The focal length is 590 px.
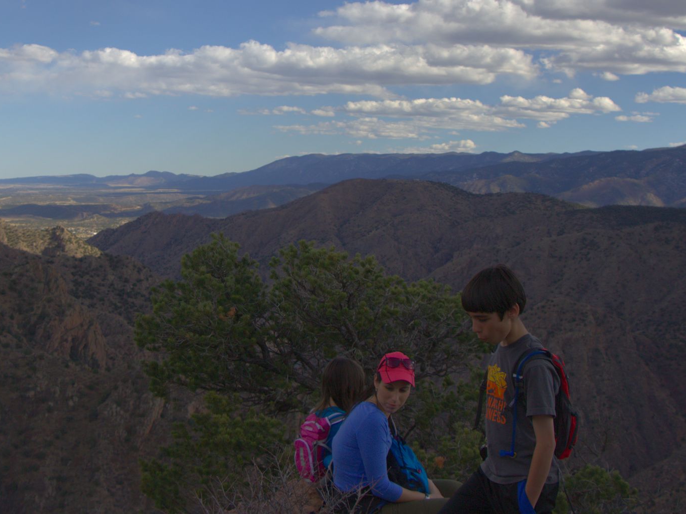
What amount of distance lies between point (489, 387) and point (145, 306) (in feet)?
113

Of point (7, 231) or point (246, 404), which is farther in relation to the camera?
point (7, 231)

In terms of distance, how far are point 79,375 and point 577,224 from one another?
51.4 m

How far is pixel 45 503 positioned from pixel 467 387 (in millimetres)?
12206

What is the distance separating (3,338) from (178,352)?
1398 centimetres

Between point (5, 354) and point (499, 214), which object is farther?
point (499, 214)

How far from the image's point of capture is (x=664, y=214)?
58177 mm

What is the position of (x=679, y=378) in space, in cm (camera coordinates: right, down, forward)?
(1864, 676, 3303)

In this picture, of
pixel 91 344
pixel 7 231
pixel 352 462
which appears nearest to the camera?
pixel 352 462

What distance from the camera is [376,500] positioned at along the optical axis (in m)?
3.91

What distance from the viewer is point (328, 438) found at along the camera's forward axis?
13.7ft

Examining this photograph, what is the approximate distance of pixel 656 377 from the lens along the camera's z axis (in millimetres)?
33244

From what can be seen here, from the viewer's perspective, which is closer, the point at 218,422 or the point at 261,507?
the point at 261,507

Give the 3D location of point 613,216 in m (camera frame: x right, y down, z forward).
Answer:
(27.08, -4.09, 59.51)

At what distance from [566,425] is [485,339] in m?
0.63

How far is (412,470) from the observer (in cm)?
409

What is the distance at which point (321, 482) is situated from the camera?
4061 mm

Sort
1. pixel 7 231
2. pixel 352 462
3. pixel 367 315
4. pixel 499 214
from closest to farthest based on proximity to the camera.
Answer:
pixel 352 462 < pixel 367 315 < pixel 7 231 < pixel 499 214

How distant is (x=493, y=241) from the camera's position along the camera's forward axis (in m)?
63.5

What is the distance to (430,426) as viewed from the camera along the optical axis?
11264 mm

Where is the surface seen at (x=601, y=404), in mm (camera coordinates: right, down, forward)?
(13708, 7843, 31524)

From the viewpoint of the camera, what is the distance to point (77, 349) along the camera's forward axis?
25652mm

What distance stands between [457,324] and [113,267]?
32815 millimetres
